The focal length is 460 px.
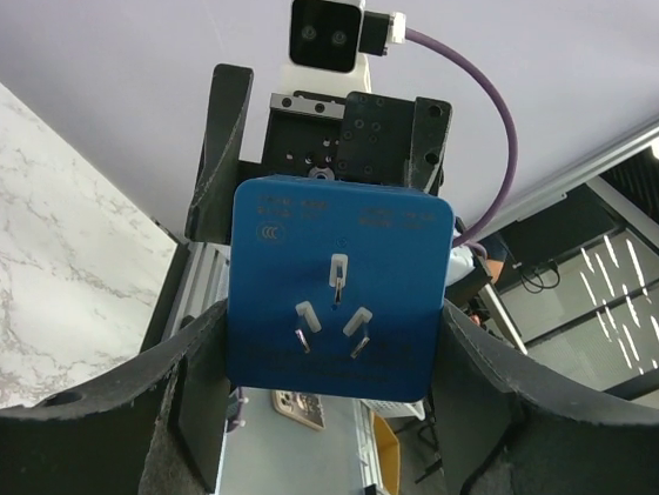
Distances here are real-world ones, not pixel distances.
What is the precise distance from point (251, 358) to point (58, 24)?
720 millimetres

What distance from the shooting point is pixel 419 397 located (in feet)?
0.427

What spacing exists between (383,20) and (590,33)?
1.933 feet

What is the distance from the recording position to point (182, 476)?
0.095 meters

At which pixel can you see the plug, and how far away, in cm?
[337, 276], 12.4 cm

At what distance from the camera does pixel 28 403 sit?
0.431 m

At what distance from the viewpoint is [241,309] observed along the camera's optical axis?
0.416 feet

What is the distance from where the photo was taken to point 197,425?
10.4 cm

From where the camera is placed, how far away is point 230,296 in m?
0.127

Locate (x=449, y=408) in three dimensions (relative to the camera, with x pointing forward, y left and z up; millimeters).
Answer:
(120, -32, -42)

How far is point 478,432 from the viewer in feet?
0.312

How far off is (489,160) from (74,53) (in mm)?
681

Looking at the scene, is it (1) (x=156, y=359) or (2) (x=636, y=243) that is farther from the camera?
(2) (x=636, y=243)

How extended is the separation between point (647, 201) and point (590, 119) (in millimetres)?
3711

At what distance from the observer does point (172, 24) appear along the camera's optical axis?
2.173 feet

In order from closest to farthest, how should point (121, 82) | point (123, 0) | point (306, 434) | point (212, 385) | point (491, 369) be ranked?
point (491, 369) → point (212, 385) → point (123, 0) → point (121, 82) → point (306, 434)

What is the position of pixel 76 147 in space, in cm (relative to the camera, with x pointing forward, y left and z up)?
(71.9, 39.3, 15.5)

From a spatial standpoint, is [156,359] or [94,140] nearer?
[156,359]
